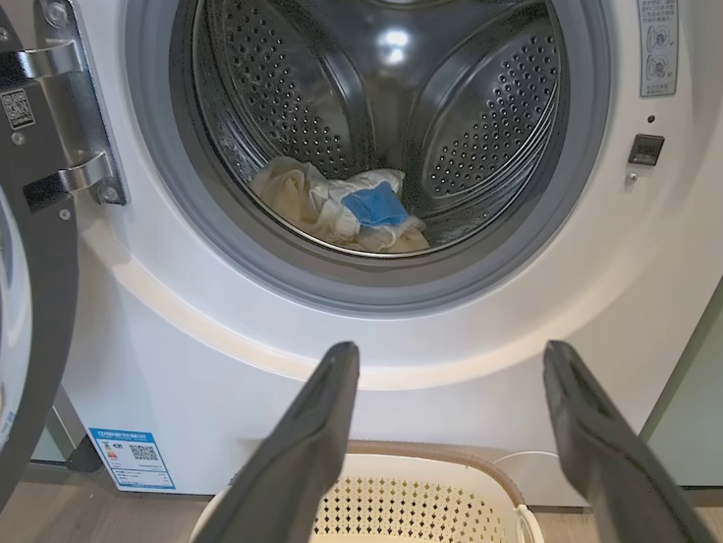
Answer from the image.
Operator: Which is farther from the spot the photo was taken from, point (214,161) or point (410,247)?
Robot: I think point (410,247).
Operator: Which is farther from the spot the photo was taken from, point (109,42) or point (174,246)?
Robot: I think point (174,246).
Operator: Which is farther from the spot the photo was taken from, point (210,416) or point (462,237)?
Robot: I think point (210,416).
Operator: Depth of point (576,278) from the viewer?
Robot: 0.379 m, roughly.
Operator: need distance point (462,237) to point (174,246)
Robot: Best guess: 0.239 m.
